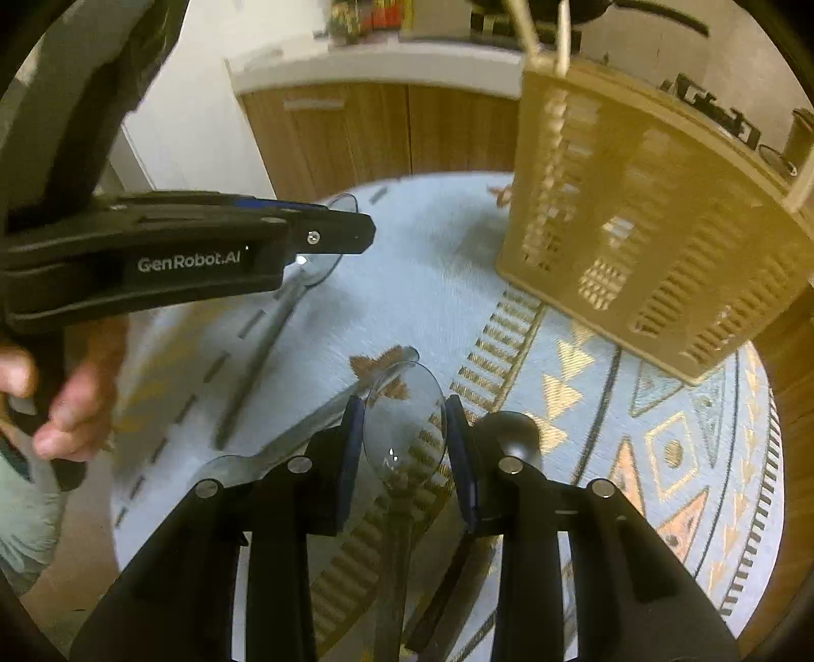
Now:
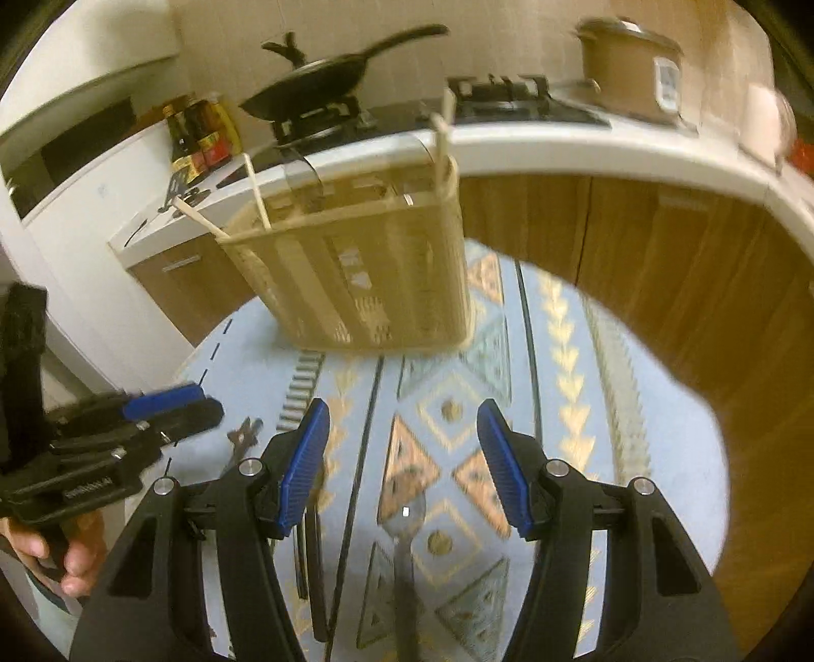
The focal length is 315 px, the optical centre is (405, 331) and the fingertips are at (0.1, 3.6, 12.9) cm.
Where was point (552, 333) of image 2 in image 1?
[748, 410]
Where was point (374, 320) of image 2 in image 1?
[661, 304]
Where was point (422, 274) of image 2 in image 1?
[762, 300]
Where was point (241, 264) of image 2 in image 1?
[544, 118]
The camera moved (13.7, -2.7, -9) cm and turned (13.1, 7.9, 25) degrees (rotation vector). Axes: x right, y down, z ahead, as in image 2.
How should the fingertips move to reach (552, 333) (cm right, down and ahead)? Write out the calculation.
Match in image 1: (748, 410)
Lens distortion: too large to triangulate
Estimated depth ≈ 25.0 cm
Right of the camera ≈ 12.7 cm
Down from the camera ≈ 0.1 cm
Offset = (right, down, depth) - fingertips = (12.7, 0.1, 25.0) - (0.1, 3.6, 12.9) = (12.6, -3.5, 12.1) cm
Would the fingertips close on that exact spot? no
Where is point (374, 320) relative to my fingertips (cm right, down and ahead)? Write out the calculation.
Match in image 1: (661, 304)
Lens distortion: too large to triangulate
Estimated depth ≈ 24.6 cm
Right of the camera = (x - centre x) × depth / focal length = (374 - 405) × 24.6 / 315 = -2.4 cm
Down from the camera = (y - centre y) × depth / focal length = (320 - 331) × 24.6 / 315 = -0.9 cm
Offset = (right, down, depth) - fingertips = (-2.4, -0.9, 24.6) - (0.1, 3.6, 12.9) = (-2.5, -4.5, 11.7) cm
Would the fingertips close on that exact spot? no
